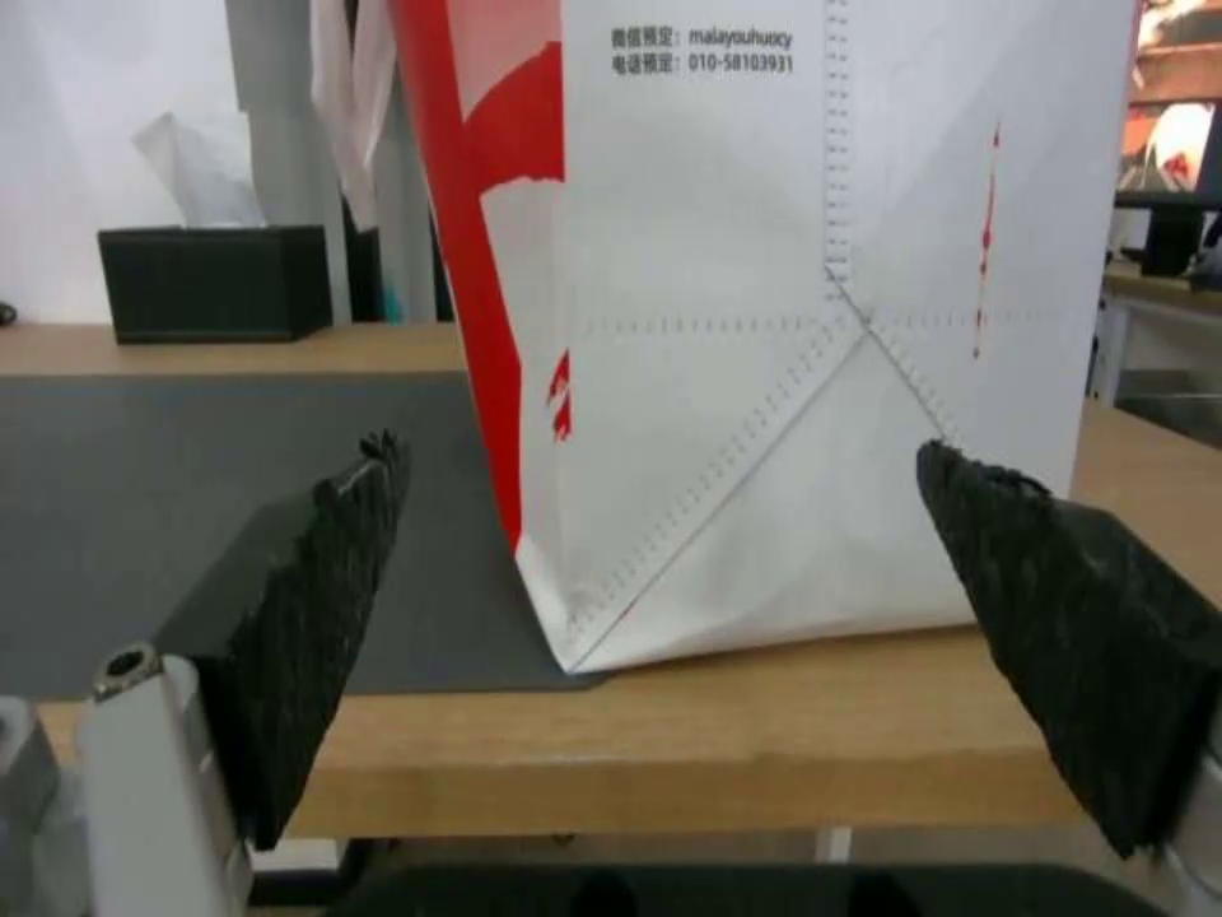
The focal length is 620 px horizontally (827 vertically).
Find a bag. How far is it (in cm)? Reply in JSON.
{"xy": [770, 243], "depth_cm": 19.0}
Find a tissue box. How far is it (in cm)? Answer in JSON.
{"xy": [180, 284], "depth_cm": 68.9}
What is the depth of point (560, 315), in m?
0.194
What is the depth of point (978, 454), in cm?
21.0
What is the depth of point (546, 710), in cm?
20.5
